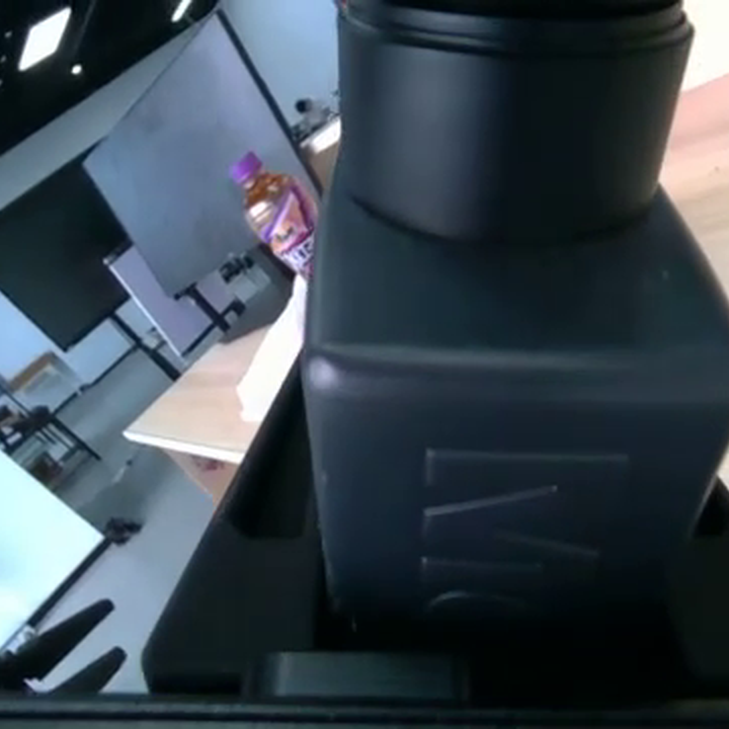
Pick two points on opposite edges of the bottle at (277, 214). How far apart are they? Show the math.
True size ≈ 6.3 cm
Opposite edges: (258, 234), (303, 189)
Apparent size = sqrt((303 - 258)^2 + (234 - 189)^2) = 64 px
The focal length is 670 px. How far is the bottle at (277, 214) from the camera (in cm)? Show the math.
Depth = focal length * true size / apparent size = 670 * 6.3 / 64 = 66.0 cm
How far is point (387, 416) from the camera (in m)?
0.056
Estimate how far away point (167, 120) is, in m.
1.097
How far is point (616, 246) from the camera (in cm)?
6.4
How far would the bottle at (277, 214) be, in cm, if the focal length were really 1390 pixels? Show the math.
Depth = focal length * true size / apparent size = 1390 * 6.3 / 64 = 136.8 cm
